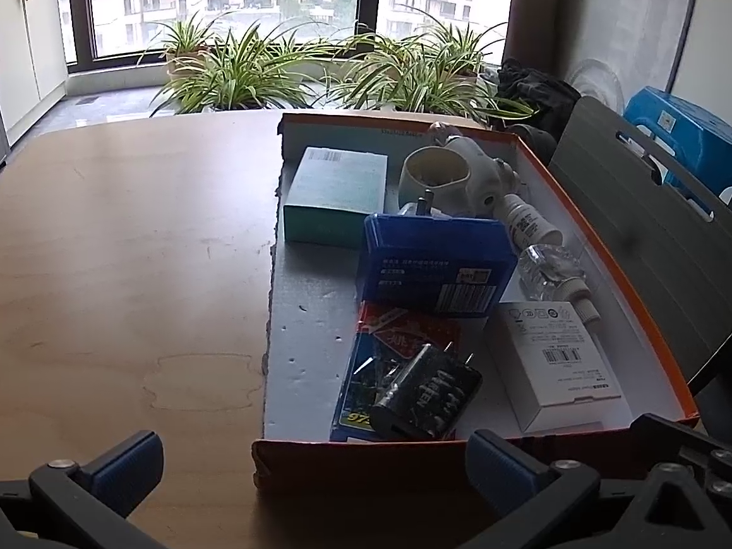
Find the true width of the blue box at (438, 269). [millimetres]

Something like 54 millimetres.

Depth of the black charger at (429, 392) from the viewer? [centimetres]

I'd say 19.0 centimetres.

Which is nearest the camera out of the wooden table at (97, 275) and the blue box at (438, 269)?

The blue box is closer.

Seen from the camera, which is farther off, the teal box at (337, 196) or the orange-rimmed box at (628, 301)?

It's the teal box.

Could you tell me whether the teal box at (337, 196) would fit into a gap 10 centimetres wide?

Yes

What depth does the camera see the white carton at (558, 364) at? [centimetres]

22.3 centimetres, roughly.

